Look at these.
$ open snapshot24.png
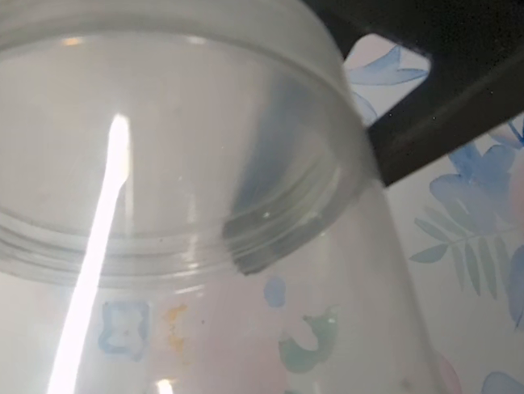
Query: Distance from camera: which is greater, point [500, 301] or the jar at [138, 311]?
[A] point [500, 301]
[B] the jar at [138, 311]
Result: [A]
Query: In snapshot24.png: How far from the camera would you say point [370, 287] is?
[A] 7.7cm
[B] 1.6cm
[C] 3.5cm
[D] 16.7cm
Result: [A]
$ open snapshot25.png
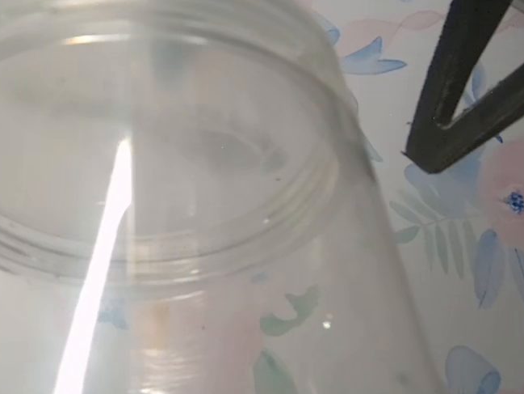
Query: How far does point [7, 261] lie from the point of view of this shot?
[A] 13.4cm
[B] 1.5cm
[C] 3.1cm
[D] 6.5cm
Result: [D]
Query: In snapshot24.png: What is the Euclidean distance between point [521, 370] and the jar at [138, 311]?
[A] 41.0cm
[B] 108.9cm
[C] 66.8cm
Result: [C]
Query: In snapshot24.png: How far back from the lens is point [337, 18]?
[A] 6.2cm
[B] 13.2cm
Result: [B]
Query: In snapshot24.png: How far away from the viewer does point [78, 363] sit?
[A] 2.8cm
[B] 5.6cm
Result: [B]
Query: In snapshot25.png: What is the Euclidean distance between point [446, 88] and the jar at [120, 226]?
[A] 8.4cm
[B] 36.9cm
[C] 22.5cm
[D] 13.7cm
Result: [D]
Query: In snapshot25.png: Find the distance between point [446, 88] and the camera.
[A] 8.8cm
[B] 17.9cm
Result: [B]
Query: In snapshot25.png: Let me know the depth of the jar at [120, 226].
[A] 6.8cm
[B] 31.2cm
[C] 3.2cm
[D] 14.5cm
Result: [A]
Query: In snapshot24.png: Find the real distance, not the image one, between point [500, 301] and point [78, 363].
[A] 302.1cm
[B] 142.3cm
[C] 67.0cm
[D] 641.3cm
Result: [C]
